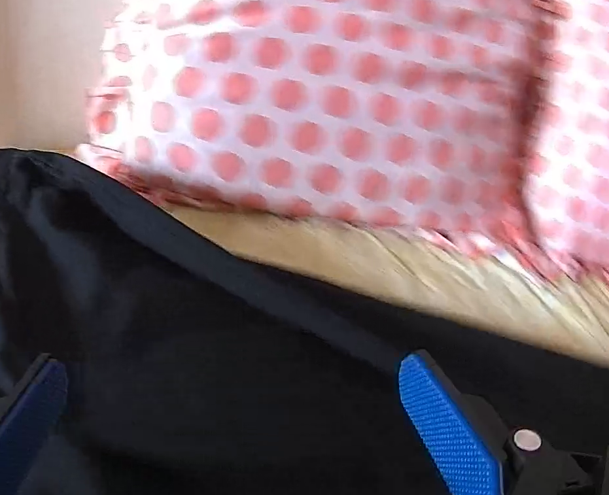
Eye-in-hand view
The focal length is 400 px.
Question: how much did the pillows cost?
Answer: i can't tell the price of the pillows from a photo.

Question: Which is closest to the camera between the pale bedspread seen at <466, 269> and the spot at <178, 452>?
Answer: the spot at <178, 452>

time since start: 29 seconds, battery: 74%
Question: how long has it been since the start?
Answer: 29 seconds

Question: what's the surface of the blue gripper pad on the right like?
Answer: a fine bumpy grid texture

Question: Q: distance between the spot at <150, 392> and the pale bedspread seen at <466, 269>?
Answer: about 313 mm

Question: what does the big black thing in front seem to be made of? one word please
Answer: fabric

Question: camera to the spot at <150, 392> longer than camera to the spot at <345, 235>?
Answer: no

